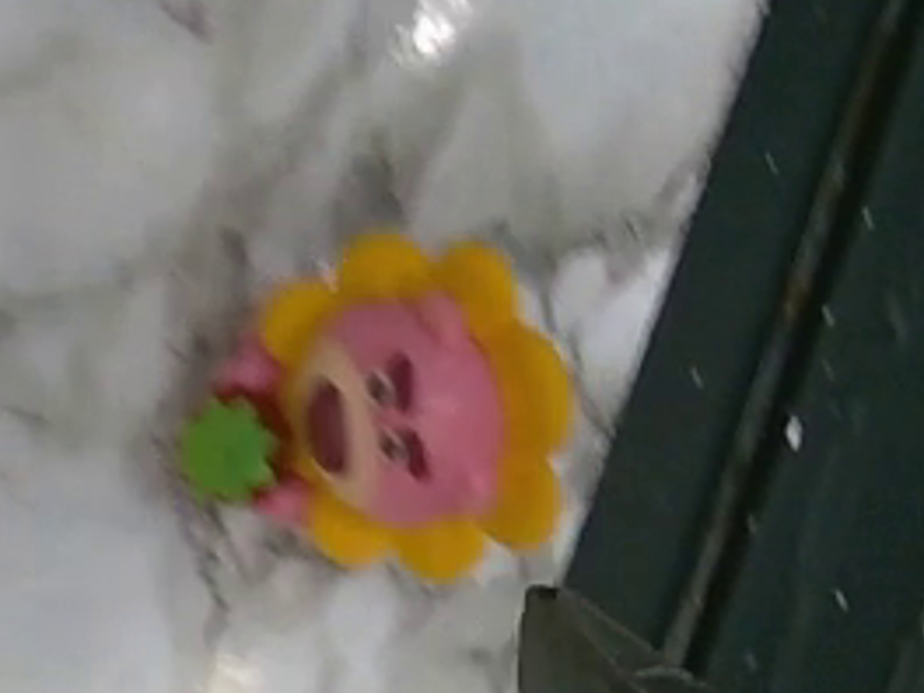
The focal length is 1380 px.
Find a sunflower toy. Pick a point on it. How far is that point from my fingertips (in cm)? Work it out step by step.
Where the fingertips would meet: at (209, 620), depth ≈ 14.9 cm
Sunflower toy: at (386, 414), depth ≈ 21.3 cm
Ahead = object depth - fingertip depth = 21.3 - 14.9 = 6.4 cm
Right of the fingertips ≈ 2.5 cm
Down from the fingertips ≈ -2.4 cm
Distance = √(ahead² + right² + down²) = √(6.4² + 2.5² + (-2.4)²) = 7.3 cm
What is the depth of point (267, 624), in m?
0.260
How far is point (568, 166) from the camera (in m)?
0.274
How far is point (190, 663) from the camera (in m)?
0.257
